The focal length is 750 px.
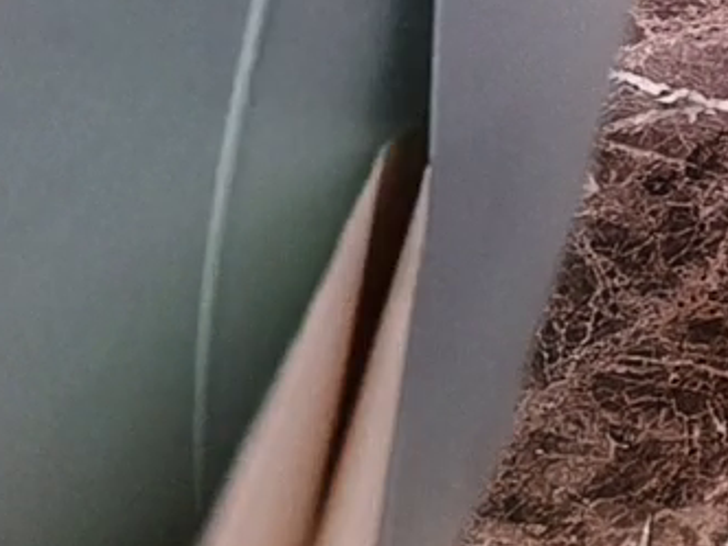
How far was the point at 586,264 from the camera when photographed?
269 mm

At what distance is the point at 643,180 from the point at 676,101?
0.034 m

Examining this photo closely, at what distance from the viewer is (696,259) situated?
253 mm

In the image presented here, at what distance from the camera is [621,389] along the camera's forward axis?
0.833ft

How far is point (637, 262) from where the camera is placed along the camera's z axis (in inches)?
10.31

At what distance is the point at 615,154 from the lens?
275 millimetres

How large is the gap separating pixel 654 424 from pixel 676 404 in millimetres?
10

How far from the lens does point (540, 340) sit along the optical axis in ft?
0.888

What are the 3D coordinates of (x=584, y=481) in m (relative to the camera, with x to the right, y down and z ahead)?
(0.078, 0.074, 0.251)

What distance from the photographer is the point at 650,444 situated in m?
0.245

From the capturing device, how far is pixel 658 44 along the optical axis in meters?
0.276

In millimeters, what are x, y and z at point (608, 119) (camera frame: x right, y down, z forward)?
(96, -58, 278)
